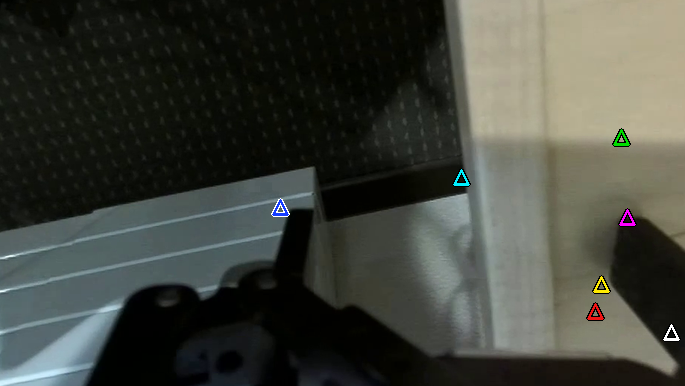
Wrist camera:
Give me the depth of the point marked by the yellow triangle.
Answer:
16.7 cm or so.
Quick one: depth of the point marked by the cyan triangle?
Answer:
Around 94.0 cm.
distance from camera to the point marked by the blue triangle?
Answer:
Roughly 69.8 cm from the viewpoint.
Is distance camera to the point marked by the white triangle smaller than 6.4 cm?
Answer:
Nope.
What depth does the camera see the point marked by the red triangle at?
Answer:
Around 17.1 cm.
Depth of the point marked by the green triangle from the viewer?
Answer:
Around 14.6 cm.
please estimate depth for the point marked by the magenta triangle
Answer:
Its depth is about 15.3 cm.
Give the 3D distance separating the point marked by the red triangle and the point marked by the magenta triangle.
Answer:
I get 3.6 cm.
